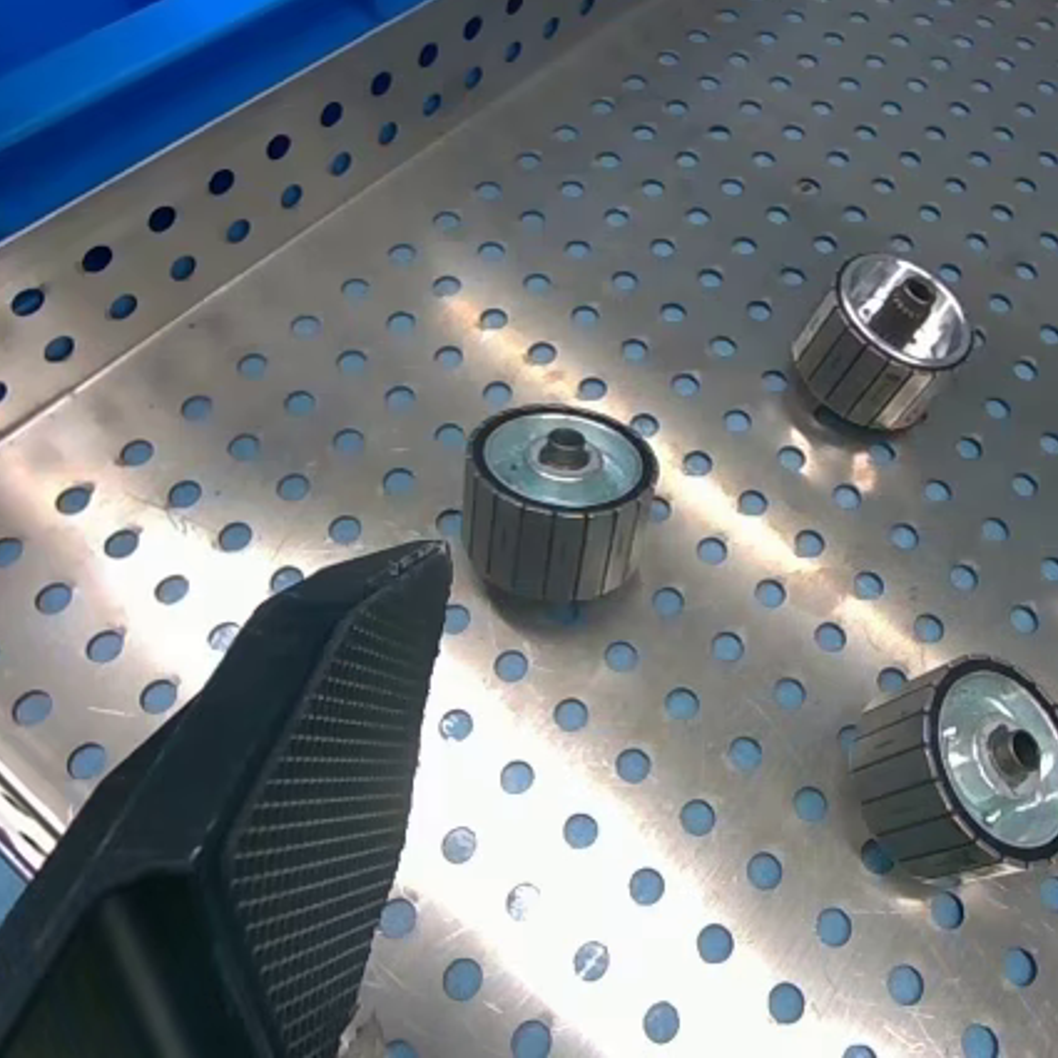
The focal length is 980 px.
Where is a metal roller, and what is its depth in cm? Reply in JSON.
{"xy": [558, 474], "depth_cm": 19.3}
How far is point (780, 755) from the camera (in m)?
0.20
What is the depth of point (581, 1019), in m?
0.17
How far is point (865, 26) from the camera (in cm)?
33.4
